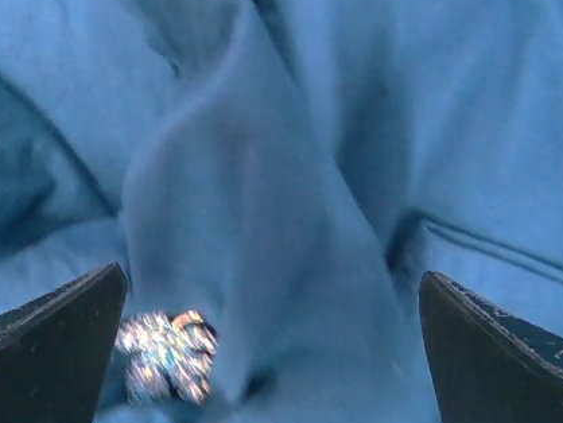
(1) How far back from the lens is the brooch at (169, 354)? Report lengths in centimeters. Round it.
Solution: I'd say 18 centimetres.
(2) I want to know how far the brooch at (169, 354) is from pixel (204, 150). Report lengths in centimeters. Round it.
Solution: Close to 8 centimetres.
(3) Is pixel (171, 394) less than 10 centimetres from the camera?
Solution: No.
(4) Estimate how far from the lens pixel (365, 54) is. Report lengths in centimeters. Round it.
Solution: It's about 18 centimetres away.
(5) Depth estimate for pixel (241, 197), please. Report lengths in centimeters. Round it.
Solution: The depth is 15 centimetres.
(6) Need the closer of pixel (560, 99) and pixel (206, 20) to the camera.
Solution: The nearer one is pixel (206, 20).
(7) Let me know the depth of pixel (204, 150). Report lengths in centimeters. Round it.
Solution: I'd estimate 15 centimetres.
